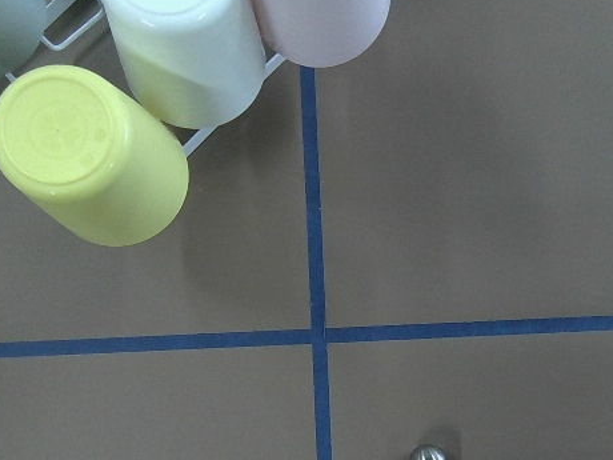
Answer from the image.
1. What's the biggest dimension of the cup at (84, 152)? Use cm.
Best guess, 9.6 cm.
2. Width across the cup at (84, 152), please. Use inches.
Around 2.3 in, I'd say.
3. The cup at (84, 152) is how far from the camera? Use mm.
251 mm, roughly.
